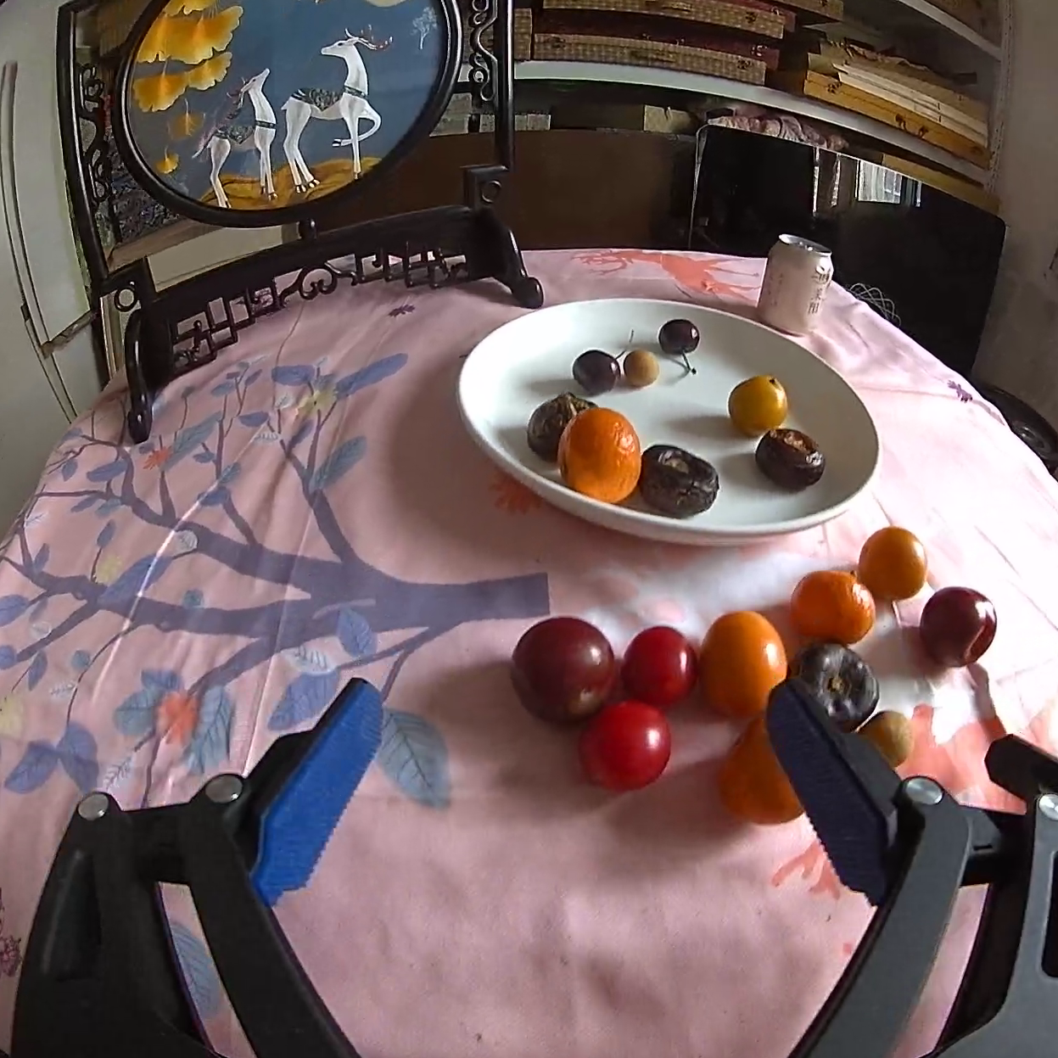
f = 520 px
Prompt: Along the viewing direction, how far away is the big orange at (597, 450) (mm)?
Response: 226 mm

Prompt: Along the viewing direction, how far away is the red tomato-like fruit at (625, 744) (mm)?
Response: 157 mm

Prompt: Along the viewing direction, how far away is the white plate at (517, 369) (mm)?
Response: 331 mm

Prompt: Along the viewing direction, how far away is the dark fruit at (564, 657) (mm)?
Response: 171 mm

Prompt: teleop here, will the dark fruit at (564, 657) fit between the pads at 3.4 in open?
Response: Yes

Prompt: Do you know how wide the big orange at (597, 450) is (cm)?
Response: 3.8 cm

